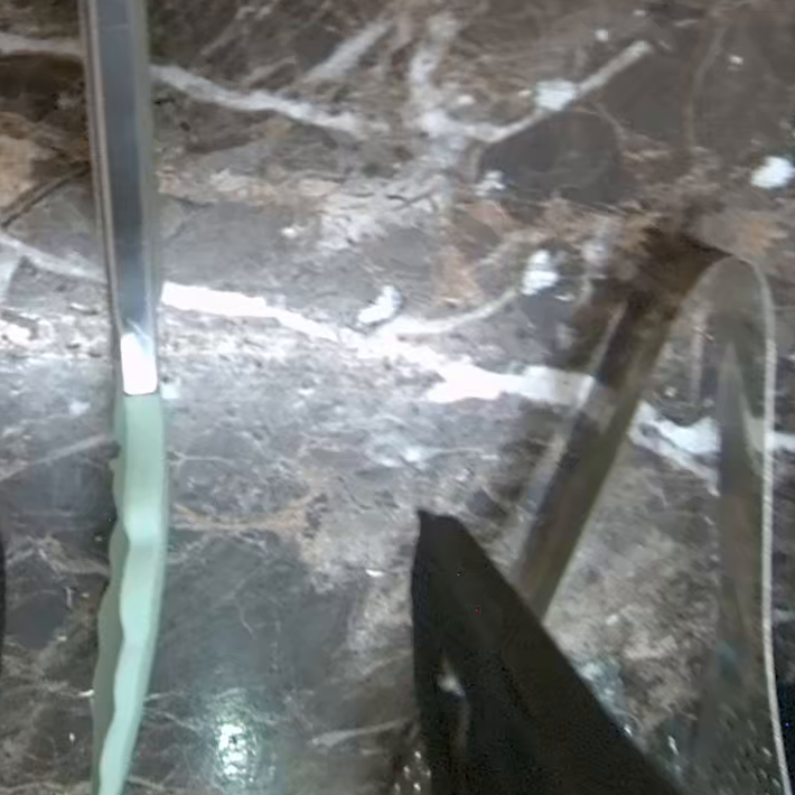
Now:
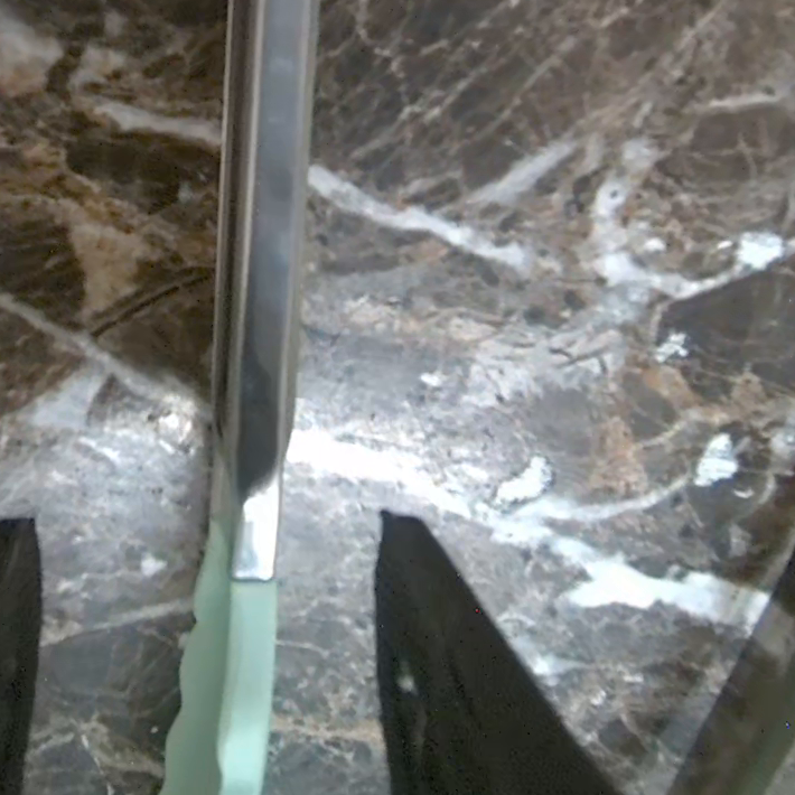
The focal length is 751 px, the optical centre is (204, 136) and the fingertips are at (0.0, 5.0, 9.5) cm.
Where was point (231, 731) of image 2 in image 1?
[131, 510]
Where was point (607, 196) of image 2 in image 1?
[420, 64]
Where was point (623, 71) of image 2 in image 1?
out of view
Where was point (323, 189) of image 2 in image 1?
[179, 85]
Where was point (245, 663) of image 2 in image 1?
[142, 456]
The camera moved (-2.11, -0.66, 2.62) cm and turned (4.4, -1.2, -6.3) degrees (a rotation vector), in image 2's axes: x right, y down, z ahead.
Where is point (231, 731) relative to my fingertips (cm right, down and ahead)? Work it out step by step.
Match in image 1: (131, 510)
Lens distortion: small
With the camera's turn undone = (131, 510) rotated by (-4.4, 1.2, 6.3) degrees = (99, 574)
Shift in y = 574 - 731 = -157 px
Pixels from centre = 574 - 136 = 438 px
Depth = (focal length · move down - pixels from centre · move ahead) / shift = (751 · (-0.66) - 438 · 2.62) / (-157) = (-495.66 - 1147.56) / (-157) = -1643.22 / (-157) = 10.5 cm
Right of the camera ≈ 0.4 cm
Down from the camera ≈ 7.8 cm
Offset = (right, down, depth) - fingertips = (0.4, 7.8, 10.5) - (0.0, 5.0, 9.5) = (0.4, 2.8, 1.0) cm
Between the fingers? no
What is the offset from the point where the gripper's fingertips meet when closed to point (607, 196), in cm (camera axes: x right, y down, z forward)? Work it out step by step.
Match in image 1: (420, 64)
Lens distortion: small
With the camera's turn undone = (420, 64) rotated by (-4.4, 1.2, 6.3) degrees = (440, 147)
Shift in x = 440 - 607 = -167 px
Pixels from centre = 440 - 204 = 236 px
Depth = (focal length · move right - pixels from centre · move ahead) / shift = (751 · (-2.11) - 236 · 2.62) / (-167) = (-1584.61 - 618.32) / (-167) = -2202.93 / (-167) = 13.2 cm
Right of the camera = (x - centre x) · depth / focal length = (607 - 204) · 13.2 / 751 = 7.1 cm
Down from the camera = (y - centre y) · depth / focal length = (196 - 136) · 13.2 / 751 = 1.1 cm
Offset = (right, down, depth) - fingertips = (7.1, 1.1, 13.2) - (0.0, 5.0, 9.5) = (7.1, -3.9, 3.7) cm
Between the fingers? no
